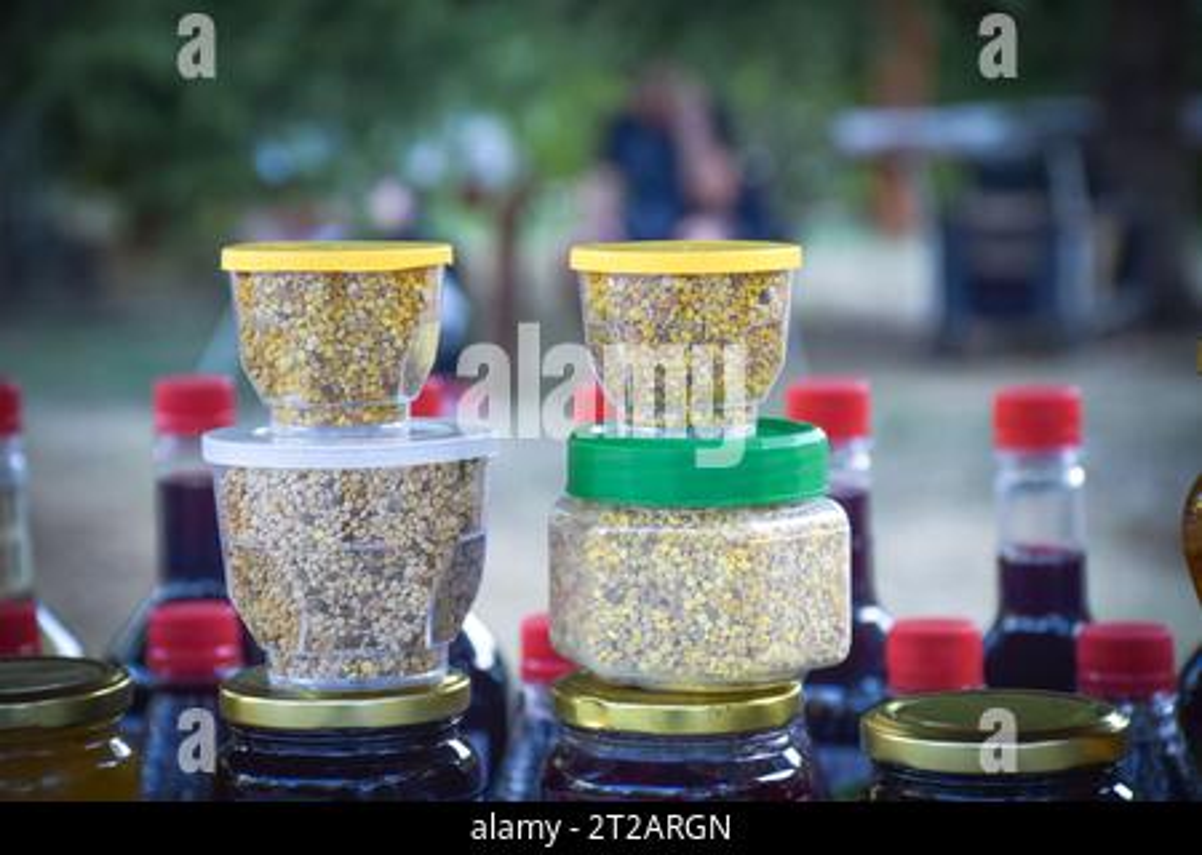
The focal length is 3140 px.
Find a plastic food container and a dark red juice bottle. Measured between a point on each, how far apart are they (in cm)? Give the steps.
Plastic food container: at (701, 559), depth ≈ 99.5 cm
Dark red juice bottle: at (866, 613), depth ≈ 125.0 cm
Gap across the image ≈ 8.1 cm
Depth gap = 125.0 - 99.5 = 25.5 cm
Total distance = √(gap across the image² + depth gap²) = √(8.1² + 25.5²) = 26.8 cm
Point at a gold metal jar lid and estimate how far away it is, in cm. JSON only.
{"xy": [994, 733], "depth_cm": 100.9}
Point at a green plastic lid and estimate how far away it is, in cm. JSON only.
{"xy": [698, 468], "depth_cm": 99.8}
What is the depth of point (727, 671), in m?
1.002
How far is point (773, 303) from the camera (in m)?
1.032
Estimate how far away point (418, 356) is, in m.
1.052
